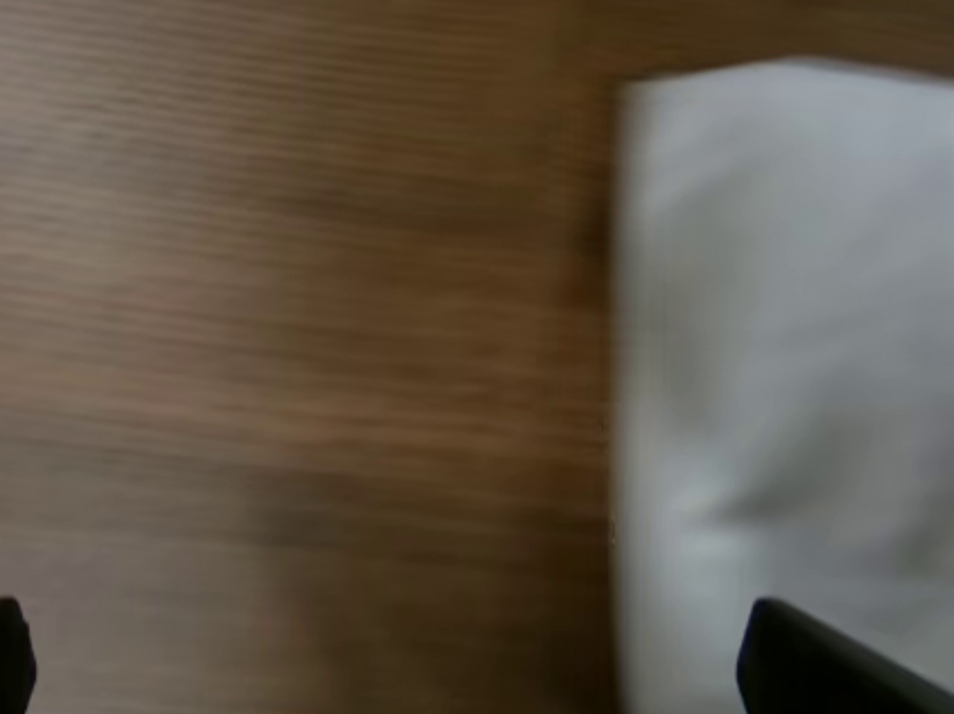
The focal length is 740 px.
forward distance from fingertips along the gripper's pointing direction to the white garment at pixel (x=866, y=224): 7 cm.
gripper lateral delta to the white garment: Right by 9 cm.
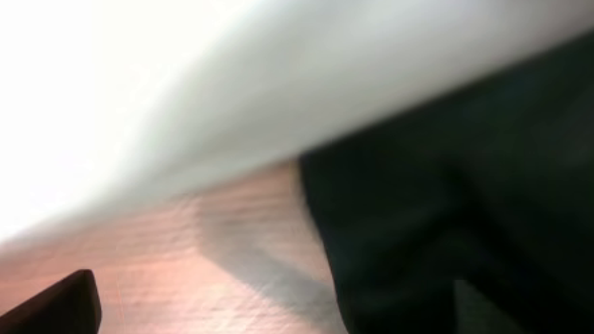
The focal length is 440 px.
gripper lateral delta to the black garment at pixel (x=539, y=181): Right by 6 cm.
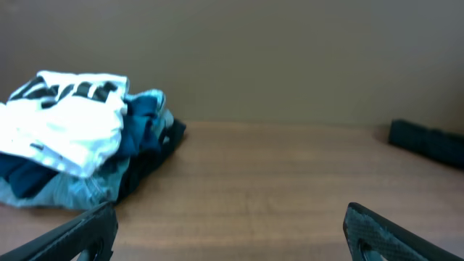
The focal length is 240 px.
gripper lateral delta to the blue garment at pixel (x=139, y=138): Left by 14 cm.
